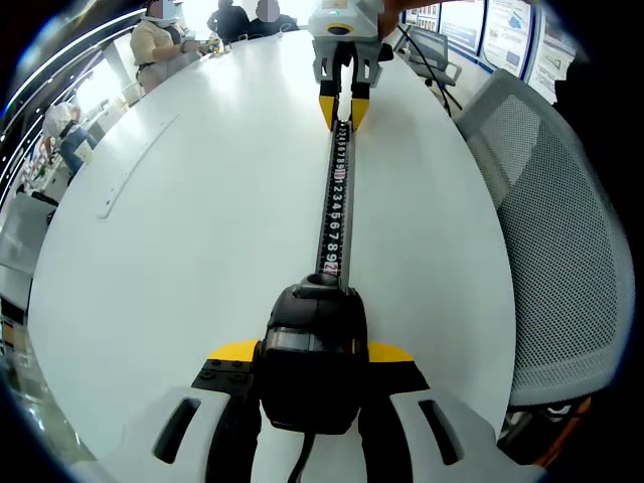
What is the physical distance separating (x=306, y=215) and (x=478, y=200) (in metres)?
0.215

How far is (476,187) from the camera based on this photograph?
0.217 metres

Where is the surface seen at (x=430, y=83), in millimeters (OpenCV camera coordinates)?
(1499, -2234, 1924)

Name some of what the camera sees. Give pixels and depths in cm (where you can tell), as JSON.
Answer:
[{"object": "case", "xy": [314, 352], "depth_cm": 6.8}, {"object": "grey mesh chair", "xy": [564, 221]}]

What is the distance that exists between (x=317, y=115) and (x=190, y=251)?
0.876ft

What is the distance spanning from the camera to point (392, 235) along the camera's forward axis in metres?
0.191

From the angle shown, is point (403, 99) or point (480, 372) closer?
point (480, 372)

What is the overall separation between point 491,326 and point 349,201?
19.2cm

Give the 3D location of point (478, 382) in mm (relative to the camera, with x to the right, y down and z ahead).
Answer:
(146, 123, 123)

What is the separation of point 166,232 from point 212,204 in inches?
2.71

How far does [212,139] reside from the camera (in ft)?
0.918

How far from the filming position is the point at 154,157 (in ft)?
0.934

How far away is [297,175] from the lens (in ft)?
0.749

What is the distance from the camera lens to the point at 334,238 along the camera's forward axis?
18.4cm

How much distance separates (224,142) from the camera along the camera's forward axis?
0.271 meters

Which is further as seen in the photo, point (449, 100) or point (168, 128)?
point (449, 100)

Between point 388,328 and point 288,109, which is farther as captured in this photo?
point 288,109

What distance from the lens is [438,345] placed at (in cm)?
14.5
